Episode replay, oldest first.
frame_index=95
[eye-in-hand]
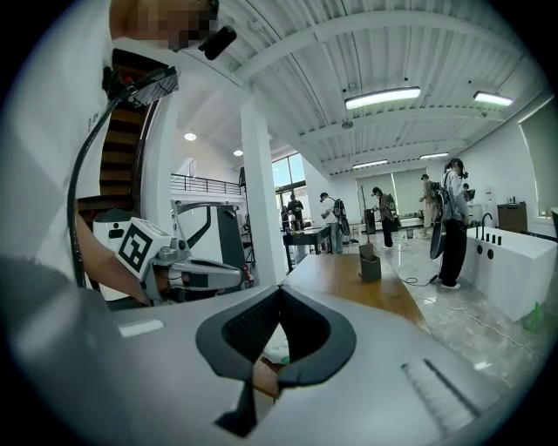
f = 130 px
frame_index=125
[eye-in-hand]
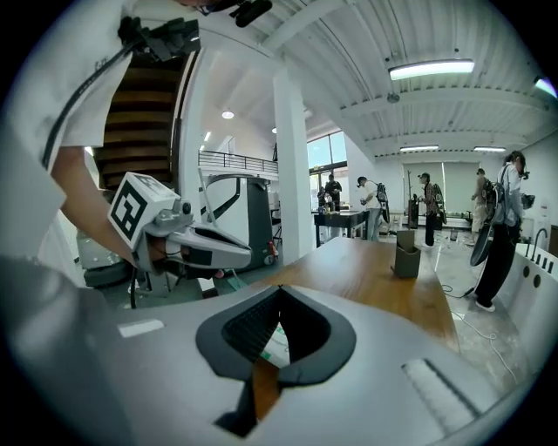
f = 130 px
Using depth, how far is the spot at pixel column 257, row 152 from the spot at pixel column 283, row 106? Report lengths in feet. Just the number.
22.1
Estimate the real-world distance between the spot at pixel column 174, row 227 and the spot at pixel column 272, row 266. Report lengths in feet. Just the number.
4.9
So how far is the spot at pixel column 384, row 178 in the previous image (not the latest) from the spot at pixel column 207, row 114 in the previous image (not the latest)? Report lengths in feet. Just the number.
22.6
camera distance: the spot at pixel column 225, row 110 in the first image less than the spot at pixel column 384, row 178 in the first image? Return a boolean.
true
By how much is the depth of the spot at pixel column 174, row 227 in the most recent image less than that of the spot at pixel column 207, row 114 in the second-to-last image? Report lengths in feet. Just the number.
10.9
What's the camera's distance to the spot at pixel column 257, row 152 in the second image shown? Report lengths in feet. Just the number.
23.2
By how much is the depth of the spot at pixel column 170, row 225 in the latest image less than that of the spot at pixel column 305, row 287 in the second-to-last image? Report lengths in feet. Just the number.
1.5
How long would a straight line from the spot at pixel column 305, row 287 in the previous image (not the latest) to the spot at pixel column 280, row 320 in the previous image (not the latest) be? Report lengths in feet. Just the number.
1.9
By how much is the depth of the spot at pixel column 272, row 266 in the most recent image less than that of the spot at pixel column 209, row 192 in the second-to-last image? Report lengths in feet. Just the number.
16.9
